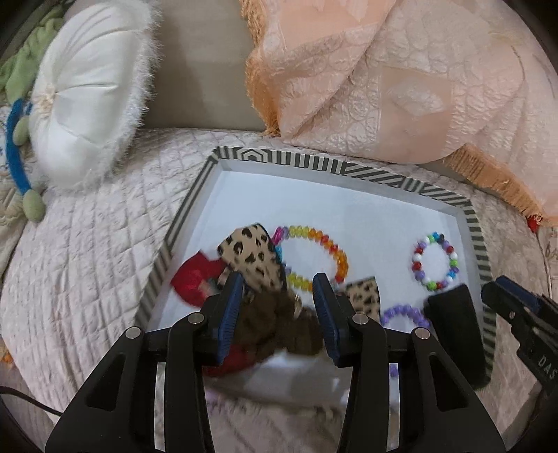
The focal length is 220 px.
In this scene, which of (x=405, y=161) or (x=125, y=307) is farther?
(x=405, y=161)

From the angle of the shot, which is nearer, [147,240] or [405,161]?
[147,240]

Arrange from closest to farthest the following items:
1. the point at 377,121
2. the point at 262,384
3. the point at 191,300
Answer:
the point at 262,384, the point at 191,300, the point at 377,121

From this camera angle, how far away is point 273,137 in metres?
0.310

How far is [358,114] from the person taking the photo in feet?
0.792

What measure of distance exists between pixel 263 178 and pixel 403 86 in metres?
0.217

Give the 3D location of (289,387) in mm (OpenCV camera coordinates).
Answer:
(10, 125, 136)

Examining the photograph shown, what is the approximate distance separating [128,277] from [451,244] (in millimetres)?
372

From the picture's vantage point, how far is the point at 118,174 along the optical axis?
0.890ft

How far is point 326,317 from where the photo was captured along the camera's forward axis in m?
0.085

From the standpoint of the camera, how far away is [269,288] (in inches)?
5.68

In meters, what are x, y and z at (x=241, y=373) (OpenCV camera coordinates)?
(-0.027, 0.115, 0.142)

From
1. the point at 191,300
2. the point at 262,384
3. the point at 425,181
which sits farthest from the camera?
the point at 425,181

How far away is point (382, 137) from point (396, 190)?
7.9 cm

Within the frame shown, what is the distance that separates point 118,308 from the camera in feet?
0.550

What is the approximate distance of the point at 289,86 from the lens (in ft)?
0.755

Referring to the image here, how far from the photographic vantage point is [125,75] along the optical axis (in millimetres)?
177

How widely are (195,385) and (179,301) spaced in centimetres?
14.2

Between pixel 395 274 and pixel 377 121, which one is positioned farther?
pixel 377 121

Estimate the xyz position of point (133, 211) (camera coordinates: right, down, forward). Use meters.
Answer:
(-0.183, -0.022, 0.233)

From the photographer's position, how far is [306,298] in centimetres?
17.3

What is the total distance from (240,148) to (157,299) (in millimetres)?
175

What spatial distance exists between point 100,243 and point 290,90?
1.026 ft
